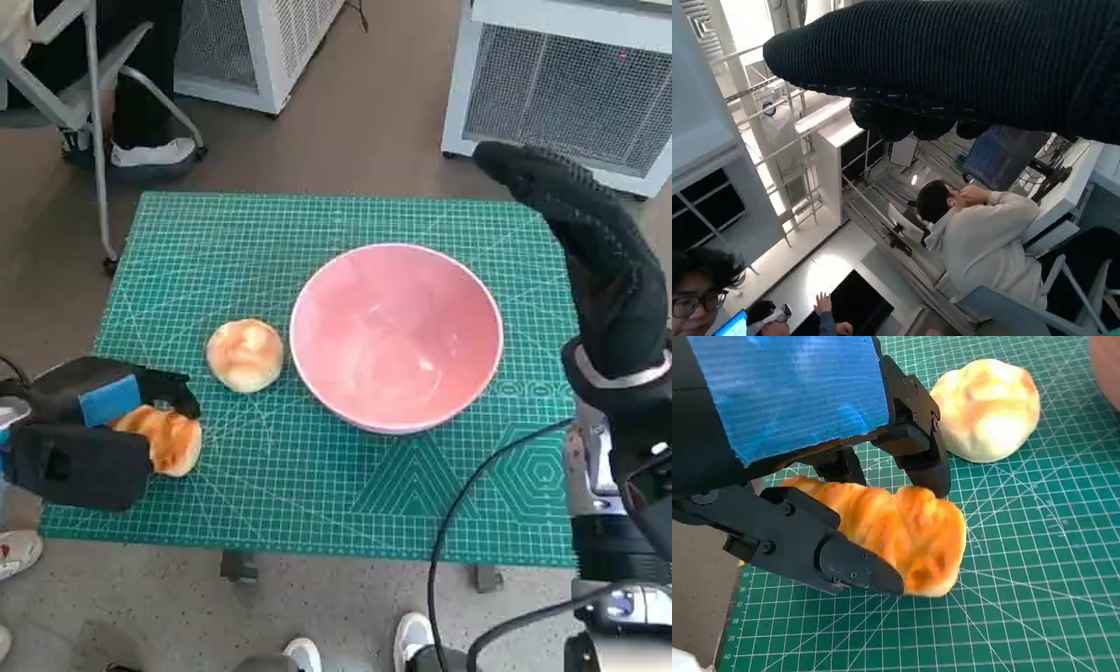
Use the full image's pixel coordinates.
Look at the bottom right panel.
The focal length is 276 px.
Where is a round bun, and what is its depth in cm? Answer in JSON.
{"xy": [991, 405], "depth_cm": 17.5}
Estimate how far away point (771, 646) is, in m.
0.158
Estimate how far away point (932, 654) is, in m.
0.145
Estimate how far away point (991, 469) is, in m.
0.201
